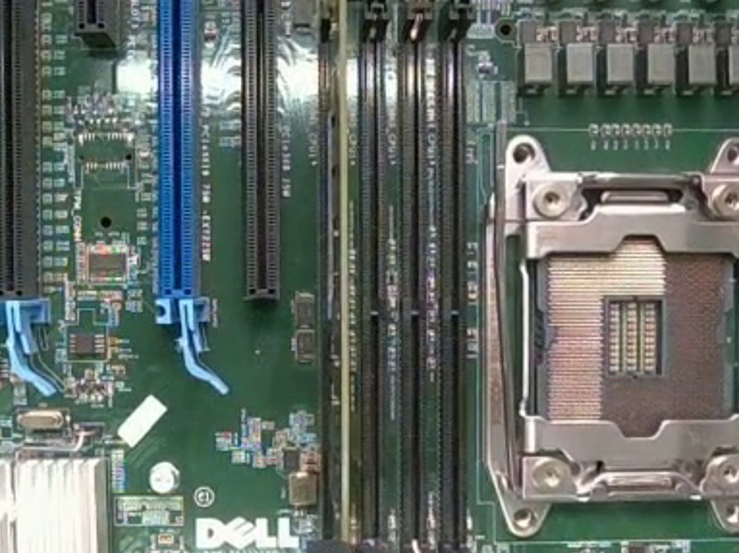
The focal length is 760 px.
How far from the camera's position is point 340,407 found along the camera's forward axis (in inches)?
7.50

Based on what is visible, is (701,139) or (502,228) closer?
(502,228)

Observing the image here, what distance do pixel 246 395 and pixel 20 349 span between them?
0.056 meters

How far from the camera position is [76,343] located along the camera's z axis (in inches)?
7.35

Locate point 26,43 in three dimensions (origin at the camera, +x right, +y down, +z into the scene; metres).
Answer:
(-0.086, -0.059, 0.187)

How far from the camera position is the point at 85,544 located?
0.585 feet

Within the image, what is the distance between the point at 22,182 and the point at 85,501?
0.081 meters

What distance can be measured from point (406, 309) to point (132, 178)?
77 millimetres

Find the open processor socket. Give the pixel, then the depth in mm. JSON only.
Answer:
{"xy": [631, 334], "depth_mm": 200}

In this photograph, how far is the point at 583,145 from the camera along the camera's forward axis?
0.202 metres

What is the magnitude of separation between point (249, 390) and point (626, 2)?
0.140 metres

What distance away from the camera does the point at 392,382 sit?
0.636 ft

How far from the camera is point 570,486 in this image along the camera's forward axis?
7.68 inches

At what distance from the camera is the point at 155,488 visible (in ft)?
0.616

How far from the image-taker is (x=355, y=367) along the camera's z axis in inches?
7.61

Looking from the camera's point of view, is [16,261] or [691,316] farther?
[691,316]

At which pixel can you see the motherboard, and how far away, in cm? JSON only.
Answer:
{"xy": [197, 419], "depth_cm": 19.1}

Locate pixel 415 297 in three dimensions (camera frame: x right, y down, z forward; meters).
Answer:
(0.012, 0.006, 0.195)
